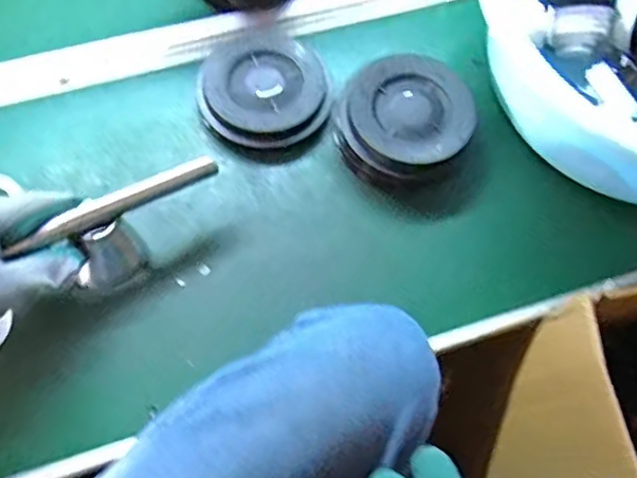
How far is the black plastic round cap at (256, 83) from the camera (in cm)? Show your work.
Opposite edges: (196, 90), (331, 90)
Physical size ≈ 12.4 cm
Apparent size = 331 - 196 = 135 px
Focal length ≈ 630 px
Distance = focal length * physical size / apparent size = 630 * 12.4 / 135 = 57.9 cm
